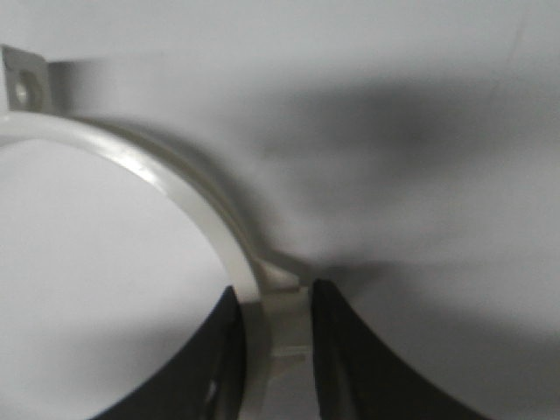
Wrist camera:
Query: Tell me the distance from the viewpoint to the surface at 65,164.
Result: Roughly 5.0 in from the viewpoint.
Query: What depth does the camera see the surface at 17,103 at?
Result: I'd estimate 4.1 in.
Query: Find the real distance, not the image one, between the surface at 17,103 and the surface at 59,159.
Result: ~1.0 in
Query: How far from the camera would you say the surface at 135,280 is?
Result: It's roughly 5.1 in from the lens.
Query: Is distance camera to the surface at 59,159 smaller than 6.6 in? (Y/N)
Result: Y.
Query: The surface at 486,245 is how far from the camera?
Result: It's about 5.0 in away.
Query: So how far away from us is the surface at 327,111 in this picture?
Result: 4.9 in, roughly.
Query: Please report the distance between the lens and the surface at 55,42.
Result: Looks like 4.8 in.
